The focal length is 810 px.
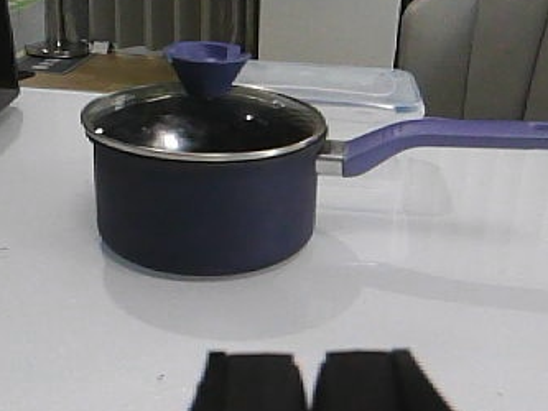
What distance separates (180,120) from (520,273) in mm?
271

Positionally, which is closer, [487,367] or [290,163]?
[487,367]

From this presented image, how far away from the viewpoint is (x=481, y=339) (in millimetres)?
496

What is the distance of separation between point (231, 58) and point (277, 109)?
0.206ft

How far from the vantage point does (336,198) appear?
2.263ft

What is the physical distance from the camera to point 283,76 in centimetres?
79.7

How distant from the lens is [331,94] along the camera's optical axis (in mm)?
735

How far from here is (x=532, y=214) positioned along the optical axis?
2.222 ft

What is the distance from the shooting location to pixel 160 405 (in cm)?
42.3

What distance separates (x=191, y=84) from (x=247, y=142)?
0.188 ft

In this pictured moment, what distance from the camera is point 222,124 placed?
59.7 centimetres

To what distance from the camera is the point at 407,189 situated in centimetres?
71.4

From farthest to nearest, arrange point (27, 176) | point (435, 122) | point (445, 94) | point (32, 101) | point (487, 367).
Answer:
1. point (445, 94)
2. point (32, 101)
3. point (27, 176)
4. point (435, 122)
5. point (487, 367)

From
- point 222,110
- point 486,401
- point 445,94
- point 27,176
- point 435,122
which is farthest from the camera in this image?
point 445,94

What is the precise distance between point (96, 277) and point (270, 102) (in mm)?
187

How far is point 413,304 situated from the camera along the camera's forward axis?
530 millimetres

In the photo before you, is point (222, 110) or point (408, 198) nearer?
point (222, 110)

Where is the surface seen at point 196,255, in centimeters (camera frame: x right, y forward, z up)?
(-5.1, 53.9, -3.3)

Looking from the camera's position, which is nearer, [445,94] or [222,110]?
[222,110]

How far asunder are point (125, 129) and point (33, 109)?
1.070ft

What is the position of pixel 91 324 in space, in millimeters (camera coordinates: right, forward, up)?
(-109, 491, -71)

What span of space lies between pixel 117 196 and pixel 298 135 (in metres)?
0.132

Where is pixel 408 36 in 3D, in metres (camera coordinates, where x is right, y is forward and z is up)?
(0.264, 1.574, 0.330)
